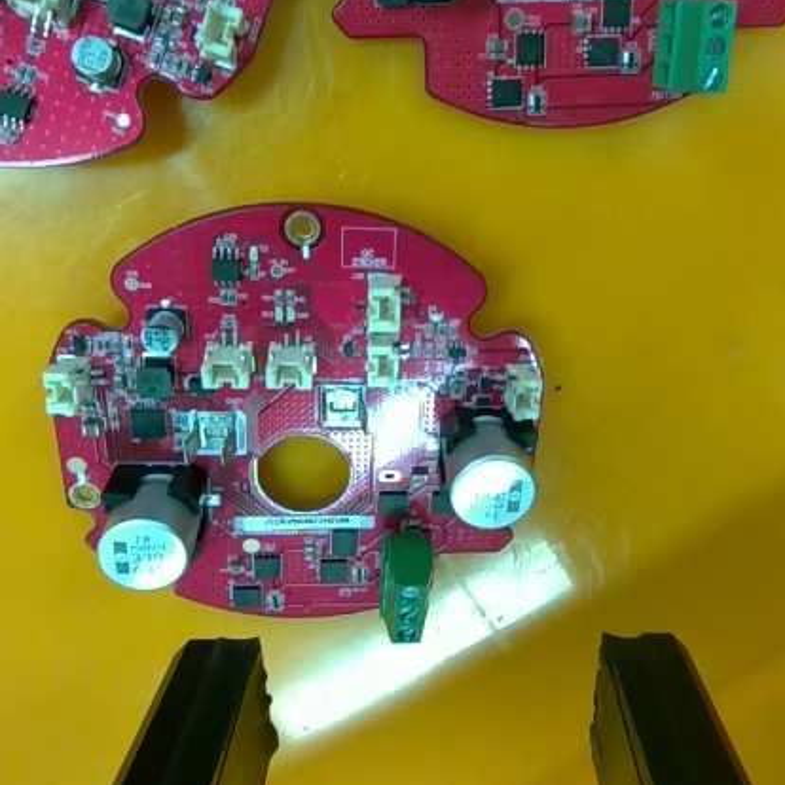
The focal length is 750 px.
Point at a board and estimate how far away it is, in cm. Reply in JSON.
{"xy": [380, 346], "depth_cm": 13.5}
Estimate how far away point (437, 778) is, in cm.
17.8
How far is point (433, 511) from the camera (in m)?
0.154
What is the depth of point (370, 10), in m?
0.133
